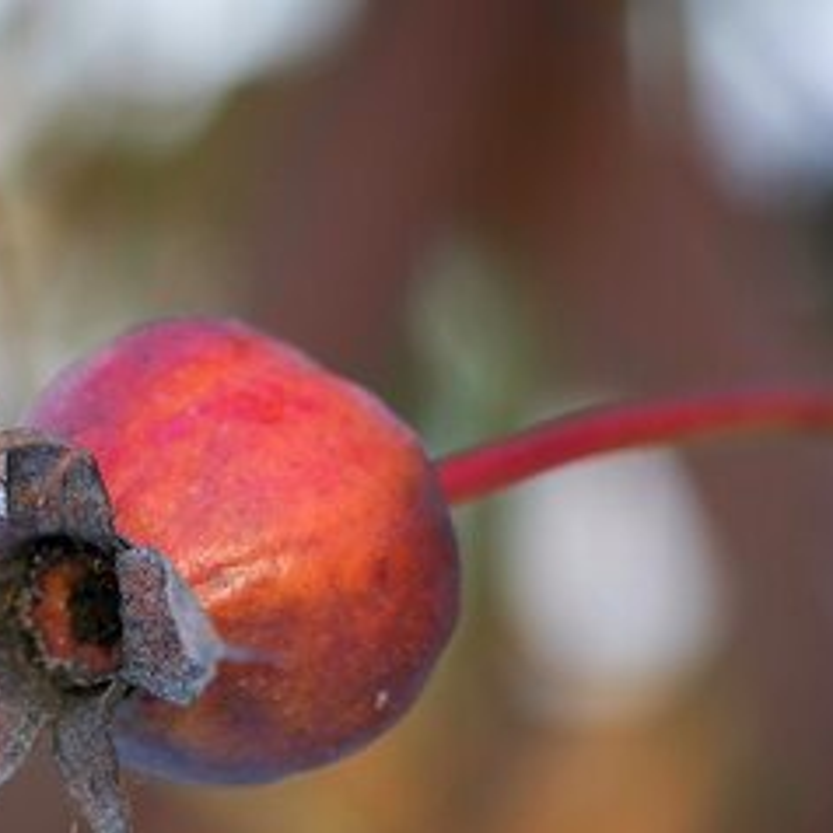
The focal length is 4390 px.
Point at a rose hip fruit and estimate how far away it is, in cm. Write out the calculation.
Position in the image: (267, 540)
Edges: (176, 323), (351, 750)
Apparent size = √((351 - 176)² + (750 - 323)²) = 461 px
Real size ≈ 1.4 cm
Distance = focal length × real size / apparent size = 4390 × 1.4 / 461 = 13.3 cm
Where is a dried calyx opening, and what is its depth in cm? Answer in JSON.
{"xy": [71, 614], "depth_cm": 13.9}
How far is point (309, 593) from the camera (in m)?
0.134
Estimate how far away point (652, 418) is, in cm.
14.9
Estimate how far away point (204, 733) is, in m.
0.134
